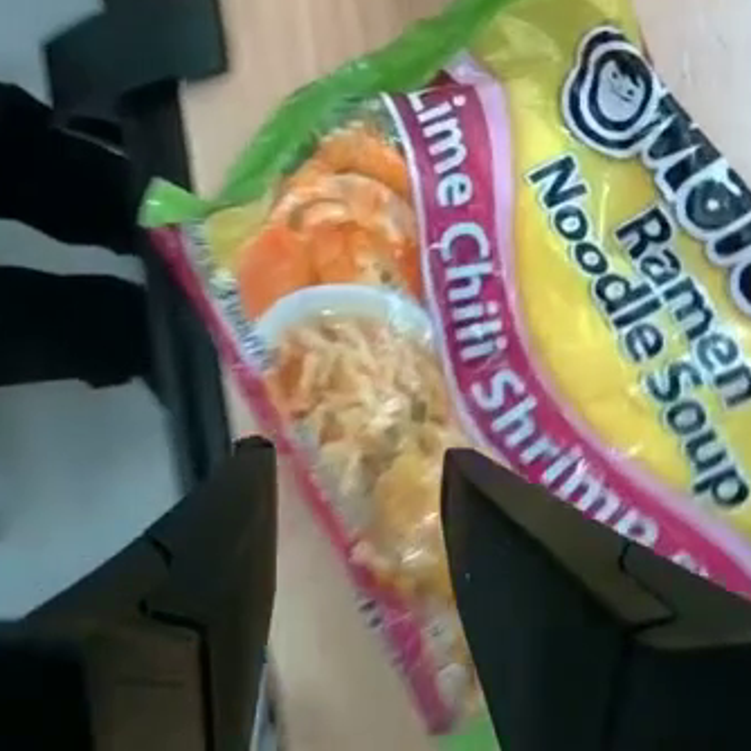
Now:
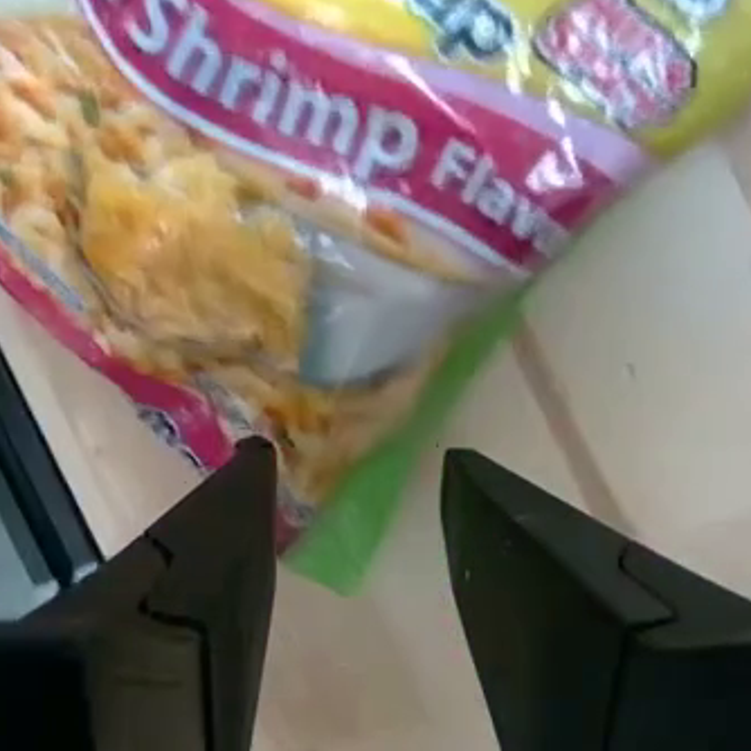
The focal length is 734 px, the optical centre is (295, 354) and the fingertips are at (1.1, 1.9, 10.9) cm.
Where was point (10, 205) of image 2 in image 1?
[326, 438]
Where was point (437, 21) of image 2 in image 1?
[697, 470]
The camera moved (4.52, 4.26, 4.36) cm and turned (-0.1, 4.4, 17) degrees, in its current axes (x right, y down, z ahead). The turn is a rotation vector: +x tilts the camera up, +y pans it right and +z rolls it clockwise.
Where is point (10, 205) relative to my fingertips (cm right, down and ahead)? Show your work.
In image 1: (326, 438)
Lens distortion: small
Without the rotation = (326, 438) rotated by (0.1, -4.4, -17) degrees = (293, 432)
Disparity in x = 293 - 10 = 283 px
Pixels from centre = 293 - 295 = -2 px
Depth = (focal length * move right - pixels from centre * move ahead) / disparity = (734 * 4.52 - (-2) * 4.36) / 283 = (3317.68 - (-8.72)) / 283 = 3326.4 / 283 = 11.8 cm
Right of the camera = (x - centre x) * depth / focal length = (10 - 295) * 11.8 / 734 = -4.6 cm
Down from the camera = (y - centre y) * depth / focal length = (205 - 354) * 11.8 / 734 = -2.4 cm
Offset = (right, down, depth) - fingertips = (-4.6, -2.4, 11.8) - (1.1, 1.9, 10.9) = (-5.7, -4.3, 0.9) cm
Between the fingers? no
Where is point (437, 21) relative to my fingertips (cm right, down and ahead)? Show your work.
In image 1: (697, 470)
Lens distortion: small
Without the rotation = (697, 470) rotated by (0.1, -4.4, -17) degrees = (642, 355)
Disparity in y = 355 - 21 = 334 px
Pixels from centre = 355 - 354 = 1 px
Depth = (focal length * move down - pixels from centre * move ahead) / disparity = (734 * 4.26 - 1 * 4.36) / 334 = (3126.84 - 4.36) / 334 = 3122.48 / 334 = 9.3 cm
Right of the camera = (x - centre x) * depth / focal length = (437 - 295) * 9.3 / 734 = 1.8 cm
Down from the camera = (y - centre y) * depth / focal length = (21 - 354) * 9.3 / 734 = -4.2 cm
Offset = (right, down, depth) - fingertips = (1.8, -4.2, 9.3) - (1.1, 1.9, 10.9) = (0.7, -6.1, -1.6) cm
Between the fingers? no
